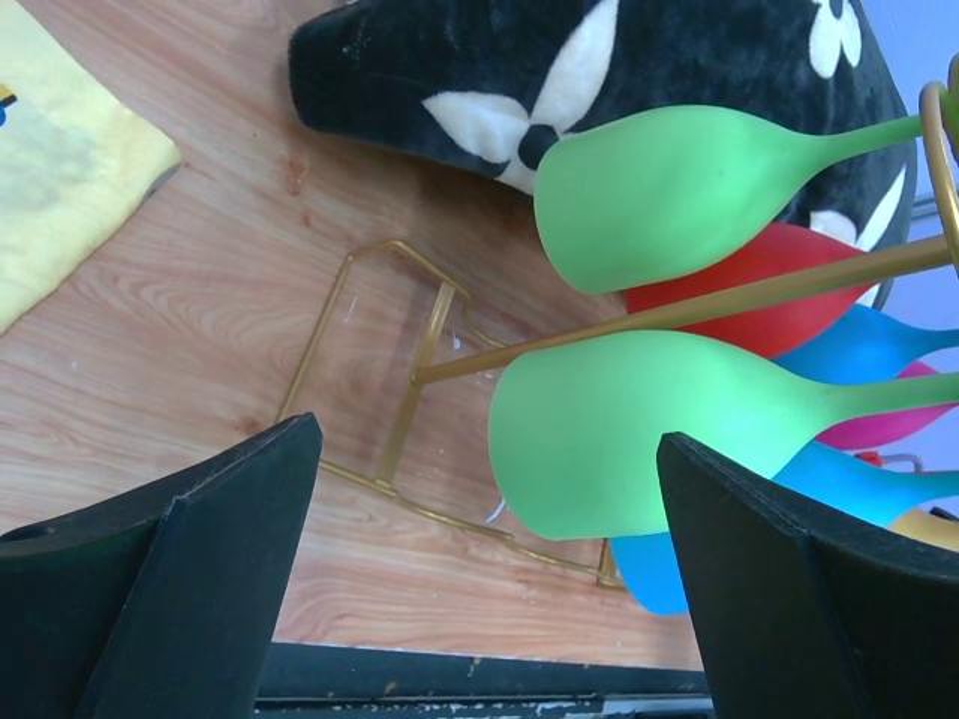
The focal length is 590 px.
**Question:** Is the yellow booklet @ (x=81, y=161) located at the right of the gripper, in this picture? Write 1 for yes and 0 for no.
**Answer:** 0

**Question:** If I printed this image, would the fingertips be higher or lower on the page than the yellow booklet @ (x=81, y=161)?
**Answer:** In the image, the fingertips appear lower than the yellow booklet @ (x=81, y=161).

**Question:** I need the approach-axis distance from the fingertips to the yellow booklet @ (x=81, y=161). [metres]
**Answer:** 0.184 metres along the approach axis.

